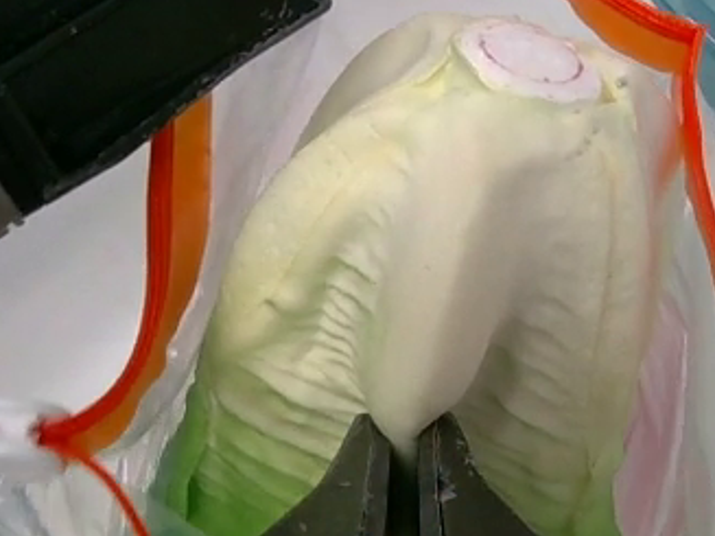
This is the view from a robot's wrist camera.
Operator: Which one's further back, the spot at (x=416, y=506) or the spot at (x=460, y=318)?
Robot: the spot at (x=460, y=318)
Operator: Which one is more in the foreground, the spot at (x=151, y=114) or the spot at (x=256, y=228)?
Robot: the spot at (x=256, y=228)
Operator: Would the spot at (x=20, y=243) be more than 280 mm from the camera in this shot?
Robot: yes
